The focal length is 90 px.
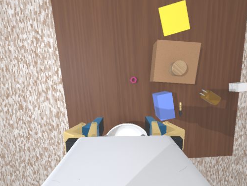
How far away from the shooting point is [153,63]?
0.949 feet

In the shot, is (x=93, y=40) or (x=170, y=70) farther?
(x=93, y=40)

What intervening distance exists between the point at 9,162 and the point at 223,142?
2.054 metres

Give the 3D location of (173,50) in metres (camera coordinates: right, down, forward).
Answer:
(0.147, -0.123, 0.265)

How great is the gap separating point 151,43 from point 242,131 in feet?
5.424

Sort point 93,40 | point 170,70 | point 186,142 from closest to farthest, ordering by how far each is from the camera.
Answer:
1. point 170,70
2. point 93,40
3. point 186,142

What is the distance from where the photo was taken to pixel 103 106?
12.88 inches

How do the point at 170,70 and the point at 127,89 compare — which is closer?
the point at 170,70

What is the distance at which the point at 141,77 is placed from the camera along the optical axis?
315 millimetres

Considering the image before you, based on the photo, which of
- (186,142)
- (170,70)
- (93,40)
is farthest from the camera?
(186,142)

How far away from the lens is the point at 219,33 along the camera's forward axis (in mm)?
297

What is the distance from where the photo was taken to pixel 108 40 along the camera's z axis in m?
0.301

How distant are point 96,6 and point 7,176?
207.7 centimetres

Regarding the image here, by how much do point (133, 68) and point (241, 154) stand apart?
184.1 centimetres

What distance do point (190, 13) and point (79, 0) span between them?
0.354m

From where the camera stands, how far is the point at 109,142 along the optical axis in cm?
7.0

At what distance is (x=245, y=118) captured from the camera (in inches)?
40.85

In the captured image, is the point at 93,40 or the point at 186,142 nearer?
the point at 93,40

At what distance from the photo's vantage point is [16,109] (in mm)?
1035

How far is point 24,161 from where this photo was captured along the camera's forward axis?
1113 mm

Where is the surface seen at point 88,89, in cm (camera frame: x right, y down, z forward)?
(-12.4, -1.3, 32.0)

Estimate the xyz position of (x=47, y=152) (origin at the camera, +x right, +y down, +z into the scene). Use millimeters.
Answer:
(-922, 717, 1097)

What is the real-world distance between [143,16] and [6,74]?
4.896 feet
